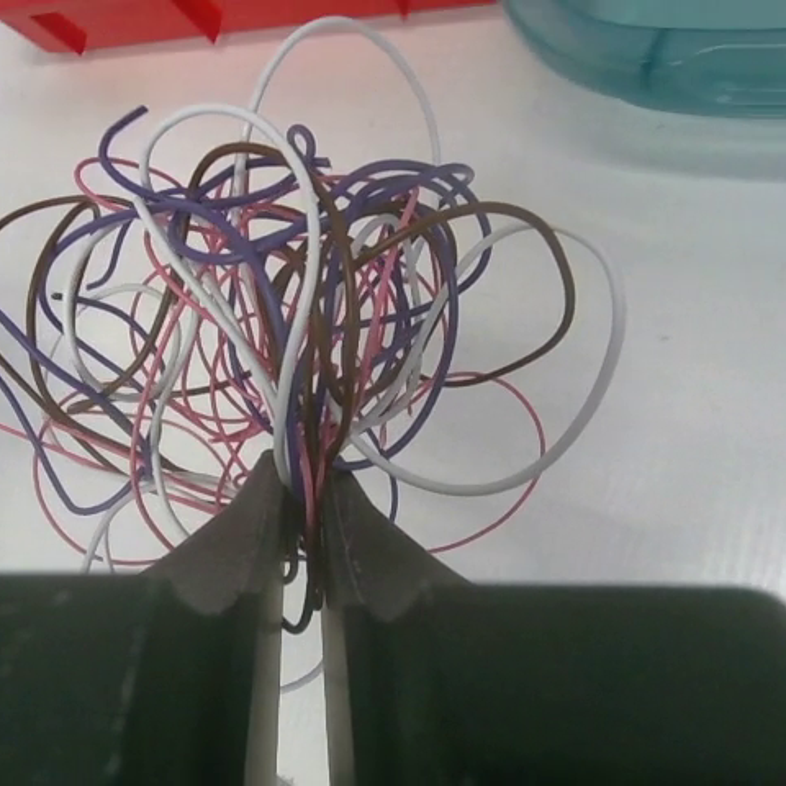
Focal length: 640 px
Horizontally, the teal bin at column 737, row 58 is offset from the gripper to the right.
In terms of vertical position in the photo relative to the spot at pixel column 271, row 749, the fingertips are further up.
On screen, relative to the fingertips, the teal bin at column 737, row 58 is higher.
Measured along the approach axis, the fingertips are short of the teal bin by 139 millimetres.
